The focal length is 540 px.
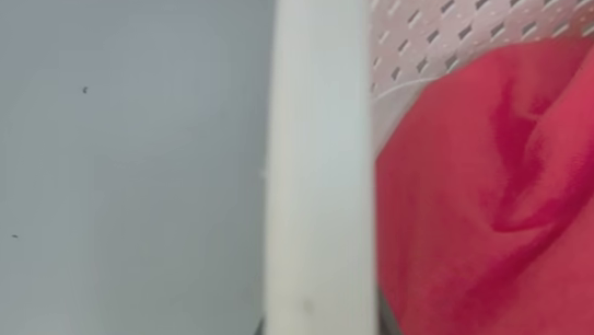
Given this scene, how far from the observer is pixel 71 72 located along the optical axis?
9.01 inches

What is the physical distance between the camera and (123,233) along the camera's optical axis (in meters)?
0.22

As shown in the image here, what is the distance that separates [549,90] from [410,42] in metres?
0.05

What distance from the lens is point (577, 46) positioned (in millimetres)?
174

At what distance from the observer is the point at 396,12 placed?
0.15m

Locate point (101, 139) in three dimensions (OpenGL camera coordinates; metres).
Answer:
(-0.080, 0.011, -0.224)

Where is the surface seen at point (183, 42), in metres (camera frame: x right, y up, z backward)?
(-0.047, 0.052, -0.230)

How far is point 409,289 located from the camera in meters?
0.15

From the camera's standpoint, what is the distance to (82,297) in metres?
0.21

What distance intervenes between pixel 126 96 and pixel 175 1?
4.6 cm

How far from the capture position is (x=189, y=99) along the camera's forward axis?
22.5cm

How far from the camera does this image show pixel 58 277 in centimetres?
21.3

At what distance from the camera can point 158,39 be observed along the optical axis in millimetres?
231

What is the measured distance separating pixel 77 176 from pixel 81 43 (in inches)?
2.22

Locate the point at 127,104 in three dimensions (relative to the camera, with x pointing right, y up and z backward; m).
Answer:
(-0.070, 0.025, -0.226)

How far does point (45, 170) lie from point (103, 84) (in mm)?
42

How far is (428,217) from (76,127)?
15.1 cm

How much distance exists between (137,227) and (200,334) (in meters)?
0.05
